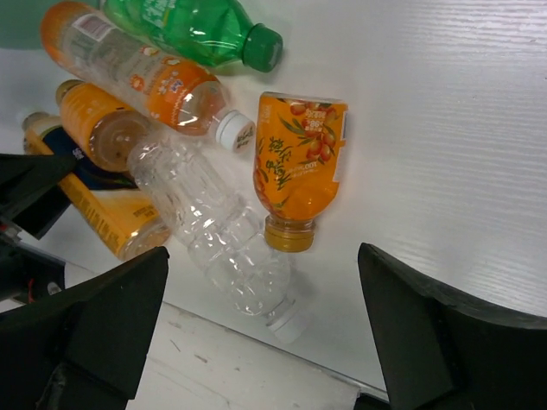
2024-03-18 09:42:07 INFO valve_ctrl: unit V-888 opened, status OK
Question: checking depth order, the spot at pixel (448,229) or the spot at pixel (384,395) nearer the camera?
Answer: Closer: the spot at pixel (448,229)

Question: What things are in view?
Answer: Several plastic bottles, a yellow and dark blue container, a pale tabletop and black gripper fingers.

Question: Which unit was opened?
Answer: V-888

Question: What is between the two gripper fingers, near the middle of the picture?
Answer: It is a small bottle with an orange label, lying with its cap towards the bottom of the picture.

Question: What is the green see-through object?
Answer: It is a green plastic bottle with a green cap.

Question: the spot at pixel (108,42) or the spot at pixel (78,228) nearer to camera
Answer: The spot at pixel (108,42) is nearer.

